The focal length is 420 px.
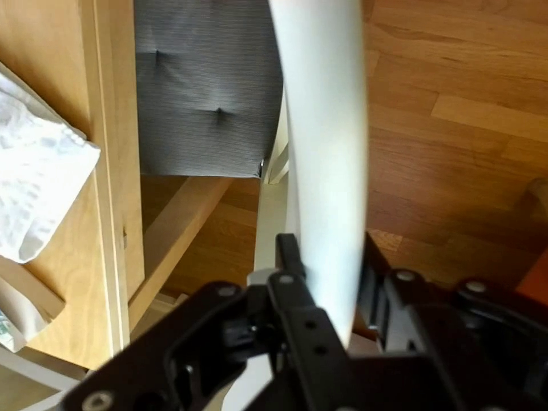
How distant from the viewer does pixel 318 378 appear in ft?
0.26

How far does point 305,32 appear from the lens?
0.372ft

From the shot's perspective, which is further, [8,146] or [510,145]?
[510,145]

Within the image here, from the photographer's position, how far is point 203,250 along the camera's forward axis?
57.61 inches

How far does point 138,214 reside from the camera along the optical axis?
0.52 meters

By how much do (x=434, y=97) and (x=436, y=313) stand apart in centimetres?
102.0

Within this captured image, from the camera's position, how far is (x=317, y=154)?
0.416 feet

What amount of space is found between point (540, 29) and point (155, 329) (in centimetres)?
106.8

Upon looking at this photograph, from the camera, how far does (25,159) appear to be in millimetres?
329

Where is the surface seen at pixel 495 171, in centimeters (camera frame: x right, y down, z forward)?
(55.3, -8.5, 108.5)

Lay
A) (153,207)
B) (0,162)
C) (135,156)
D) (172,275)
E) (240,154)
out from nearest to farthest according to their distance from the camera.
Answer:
(0,162), (135,156), (240,154), (153,207), (172,275)

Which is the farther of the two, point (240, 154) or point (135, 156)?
point (240, 154)

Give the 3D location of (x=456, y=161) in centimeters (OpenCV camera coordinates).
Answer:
(46.3, -11.1, 109.5)

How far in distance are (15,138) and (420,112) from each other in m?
0.94

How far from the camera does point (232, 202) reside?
133.0 cm

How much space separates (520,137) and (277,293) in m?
1.09

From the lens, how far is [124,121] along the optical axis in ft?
1.37

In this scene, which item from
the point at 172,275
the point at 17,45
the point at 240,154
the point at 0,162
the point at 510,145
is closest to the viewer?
the point at 17,45

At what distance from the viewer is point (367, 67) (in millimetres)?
1020

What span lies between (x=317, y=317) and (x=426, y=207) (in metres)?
1.16

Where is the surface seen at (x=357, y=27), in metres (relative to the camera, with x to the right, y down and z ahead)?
(0.023, -0.049, 0.117)

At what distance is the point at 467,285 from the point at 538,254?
125.2 cm

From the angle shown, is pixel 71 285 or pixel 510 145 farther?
pixel 510 145
